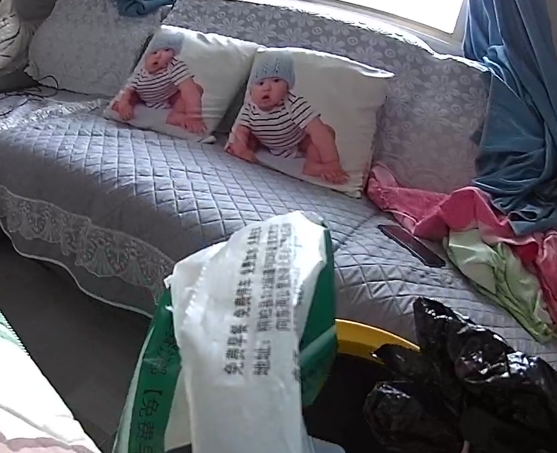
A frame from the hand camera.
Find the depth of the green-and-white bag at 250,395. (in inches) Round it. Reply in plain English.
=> The green-and-white bag at 250,395 has a depth from the camera of 3 inches.
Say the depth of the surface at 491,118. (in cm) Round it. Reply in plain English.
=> The surface at 491,118 has a depth from the camera of 90 centimetres.
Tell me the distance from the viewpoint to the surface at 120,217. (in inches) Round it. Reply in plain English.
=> The camera sees the surface at 120,217 at a depth of 28 inches.
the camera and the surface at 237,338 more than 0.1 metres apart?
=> no
